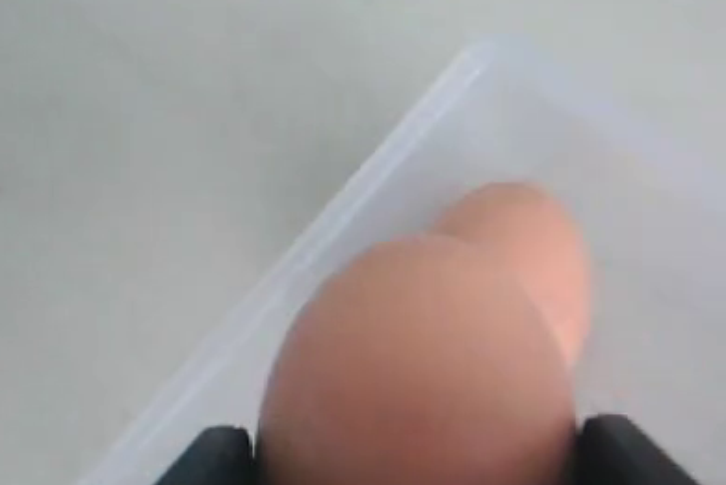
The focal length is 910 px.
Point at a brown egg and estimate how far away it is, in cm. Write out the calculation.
Pixel: (414, 446)
Opposite edges: (260, 460), (570, 460)
Size in the image = 570 - 260 = 310 px
Physical size ~ 3.8 cm
Depth = focal length * physical size / size in the image = 910 * 3.8 / 310 = 11.2 cm
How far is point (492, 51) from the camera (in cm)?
26.1
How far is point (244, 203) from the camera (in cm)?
26.5
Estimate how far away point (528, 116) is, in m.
0.252
